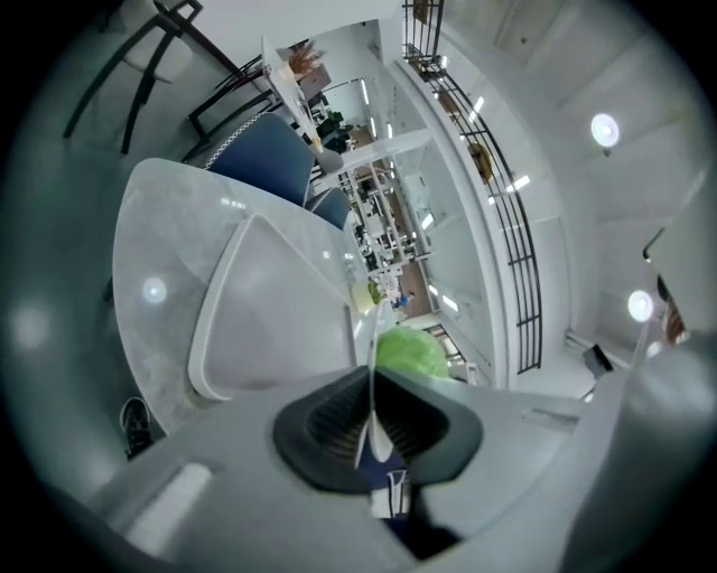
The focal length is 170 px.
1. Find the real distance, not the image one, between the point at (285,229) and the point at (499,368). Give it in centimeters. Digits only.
427.1
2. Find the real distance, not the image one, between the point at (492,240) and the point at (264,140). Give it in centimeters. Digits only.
316.3
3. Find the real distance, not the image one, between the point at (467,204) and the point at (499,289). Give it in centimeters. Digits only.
158.8
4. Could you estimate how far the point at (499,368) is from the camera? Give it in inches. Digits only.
108.7
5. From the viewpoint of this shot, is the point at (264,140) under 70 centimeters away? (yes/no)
yes
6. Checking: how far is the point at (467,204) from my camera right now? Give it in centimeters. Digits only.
240.8
